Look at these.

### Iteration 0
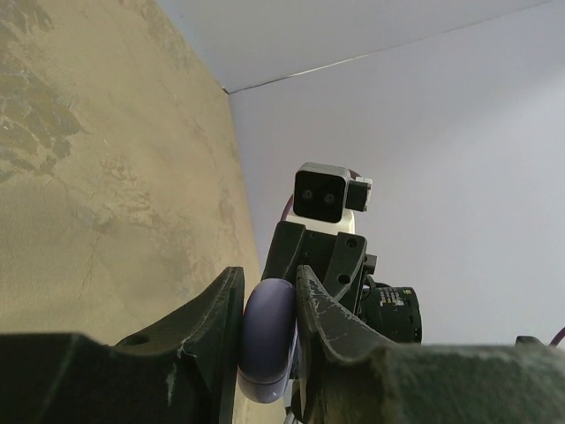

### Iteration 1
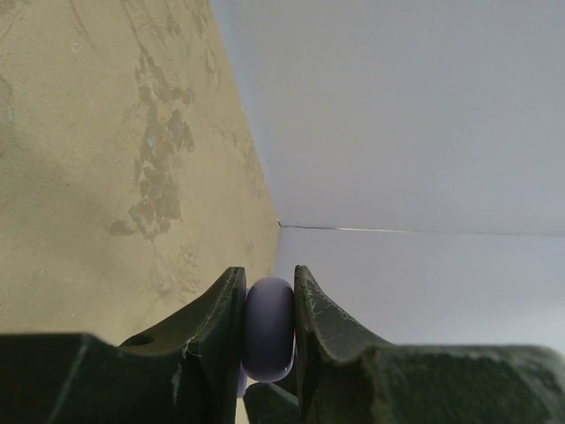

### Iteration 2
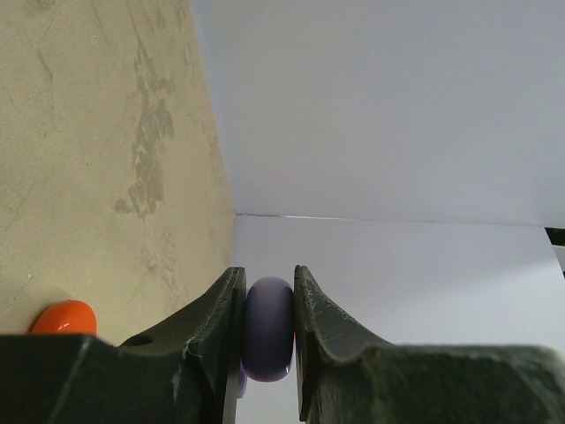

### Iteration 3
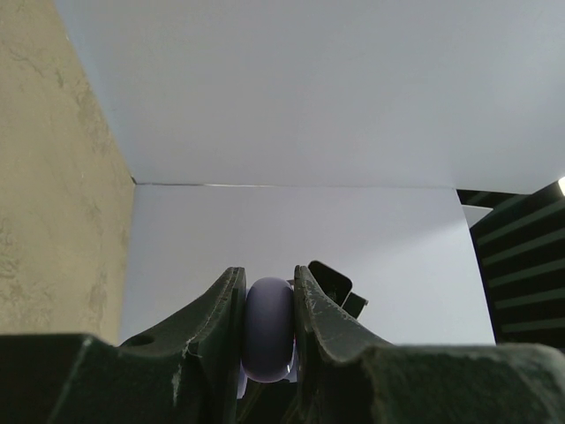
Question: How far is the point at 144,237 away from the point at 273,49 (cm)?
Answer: About 52.0 cm.

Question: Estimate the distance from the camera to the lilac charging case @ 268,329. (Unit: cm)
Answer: Approximately 12.3 cm.

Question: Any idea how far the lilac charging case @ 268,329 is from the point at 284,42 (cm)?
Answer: That's roughly 51.8 cm.

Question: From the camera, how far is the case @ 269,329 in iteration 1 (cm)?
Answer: I'd say 12.2 cm.

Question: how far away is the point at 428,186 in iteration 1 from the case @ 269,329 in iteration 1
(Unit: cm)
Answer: Straight line: 71.8 cm.

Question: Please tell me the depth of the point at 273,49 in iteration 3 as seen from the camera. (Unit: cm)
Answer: Its depth is about 54.6 cm.

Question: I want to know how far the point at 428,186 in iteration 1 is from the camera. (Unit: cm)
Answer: That's 75.7 cm.

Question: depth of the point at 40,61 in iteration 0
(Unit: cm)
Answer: Approximately 25.6 cm.

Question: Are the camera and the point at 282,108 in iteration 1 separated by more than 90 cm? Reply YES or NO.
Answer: NO.

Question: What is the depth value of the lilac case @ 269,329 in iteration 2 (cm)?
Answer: Its depth is about 12.7 cm.

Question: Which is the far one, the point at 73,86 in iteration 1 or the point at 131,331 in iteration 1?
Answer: The point at 131,331 in iteration 1 is the farther one.

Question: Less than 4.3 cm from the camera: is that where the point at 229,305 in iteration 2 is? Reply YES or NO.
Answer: NO.

